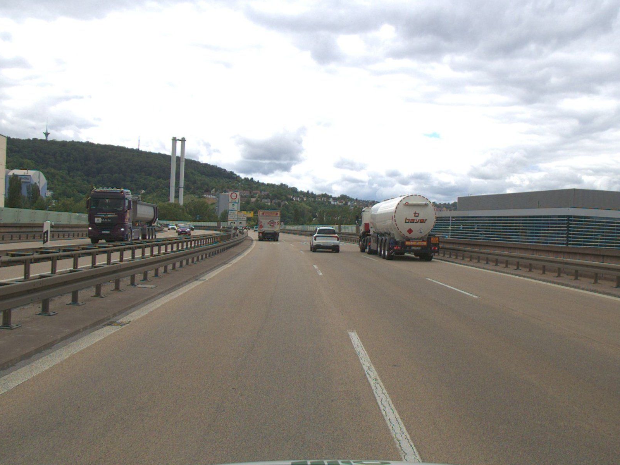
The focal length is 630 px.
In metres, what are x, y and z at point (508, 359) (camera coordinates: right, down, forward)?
(2.47, 1.50, 7.77)

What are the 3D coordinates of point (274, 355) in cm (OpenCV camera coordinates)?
(-44, 146, 781)

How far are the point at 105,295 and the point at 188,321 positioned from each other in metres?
3.51

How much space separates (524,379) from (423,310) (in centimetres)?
558

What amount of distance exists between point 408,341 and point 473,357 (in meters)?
1.20

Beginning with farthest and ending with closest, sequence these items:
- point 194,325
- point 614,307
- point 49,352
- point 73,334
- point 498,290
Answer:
point 498,290 → point 614,307 → point 194,325 → point 73,334 → point 49,352

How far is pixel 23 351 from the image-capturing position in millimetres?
7271

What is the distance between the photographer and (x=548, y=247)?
82.9 feet

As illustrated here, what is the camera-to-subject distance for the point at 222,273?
2137cm

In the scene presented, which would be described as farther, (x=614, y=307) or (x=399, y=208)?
(x=399, y=208)

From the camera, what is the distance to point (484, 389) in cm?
614

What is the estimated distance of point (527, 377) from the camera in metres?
6.84

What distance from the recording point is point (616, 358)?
311 inches

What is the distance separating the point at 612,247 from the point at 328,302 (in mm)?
11812

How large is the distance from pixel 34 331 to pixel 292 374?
13.4 feet

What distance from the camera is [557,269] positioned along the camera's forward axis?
2459cm

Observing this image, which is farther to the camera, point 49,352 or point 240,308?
point 240,308

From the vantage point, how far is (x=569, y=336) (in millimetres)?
9616

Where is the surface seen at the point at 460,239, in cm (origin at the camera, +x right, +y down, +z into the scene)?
(906, 41, 3768)

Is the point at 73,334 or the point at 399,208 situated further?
the point at 399,208

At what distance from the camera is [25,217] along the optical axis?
151 feet

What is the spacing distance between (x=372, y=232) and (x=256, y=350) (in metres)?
31.8

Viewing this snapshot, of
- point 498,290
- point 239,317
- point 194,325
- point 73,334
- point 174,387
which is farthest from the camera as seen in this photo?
point 498,290
